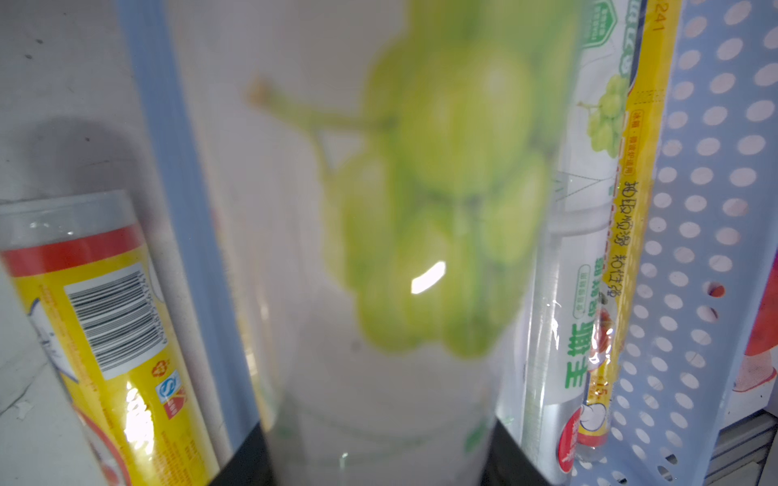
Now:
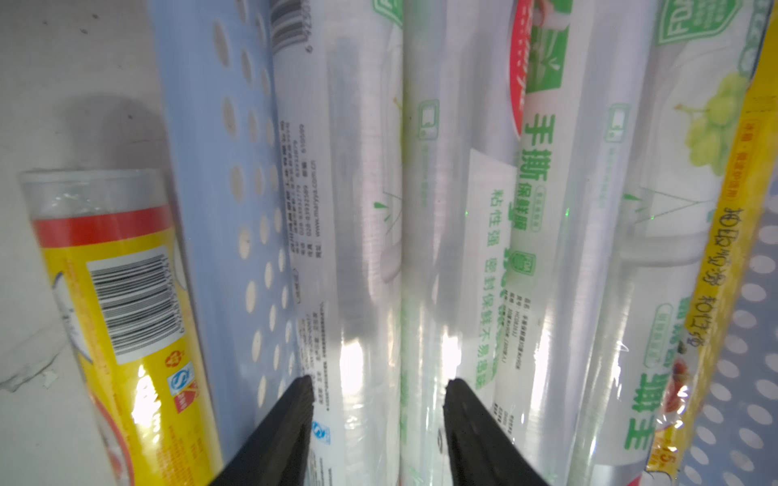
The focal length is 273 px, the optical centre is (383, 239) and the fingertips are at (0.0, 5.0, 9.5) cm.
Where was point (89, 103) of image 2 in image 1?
[42, 129]
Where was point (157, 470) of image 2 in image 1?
[154, 475]
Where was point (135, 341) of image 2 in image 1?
[120, 356]
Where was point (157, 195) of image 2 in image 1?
[127, 215]
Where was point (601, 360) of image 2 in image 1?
[542, 318]
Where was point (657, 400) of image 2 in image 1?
[586, 344]
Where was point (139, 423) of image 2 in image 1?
[131, 433]
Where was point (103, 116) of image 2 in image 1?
[60, 141]
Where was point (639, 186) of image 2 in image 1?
[557, 170]
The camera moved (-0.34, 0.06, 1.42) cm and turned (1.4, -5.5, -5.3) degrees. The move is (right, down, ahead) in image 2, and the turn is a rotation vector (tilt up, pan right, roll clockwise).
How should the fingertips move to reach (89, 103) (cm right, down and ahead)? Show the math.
Match in image 1: (42, 129)
Lens distortion: small
With the camera's turn undone = (42, 129) rotated by (-1.4, 5.5, 5.3) degrees = (114, 121)
Shift in x = 114 − 89 = 25 px
Pixels from centre = 114 − 383 = -269 px
Depth = (focal length × move right − pixels from centre × move ahead) / shift = (273 × (-0.34) − (-269) × 1.42) / 25 = (-92.82 − (-381.98)) / 25 = 289.16 / 25 = 11.6 cm
Right of the camera ≈ -12.6 cm
Down from the camera ≈ -5.4 cm
From the fingertips = (right, down, depth) − fingertips = (-12.6, -5.4, 11.6) − (0.0, 5.0, 9.5) = (-12.6, -10.4, 2.1) cm
If I closed now, would that point be between the fingertips? no
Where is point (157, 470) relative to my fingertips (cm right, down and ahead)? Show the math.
Match in image 1: (154, 475)
Lens distortion: small, but non-square pixels can throw off triangulation
Depth by eye ≈ 12.1 cm
Right of the camera ≈ -10.0 cm
Down from the camera ≈ 9.7 cm
From the fingertips = (right, down, depth) − fingertips = (-10.0, 9.7, 12.1) − (0.0, 5.0, 9.5) = (-10.0, 4.7, 2.6) cm
If I closed now, would that point be between the fingertips? no
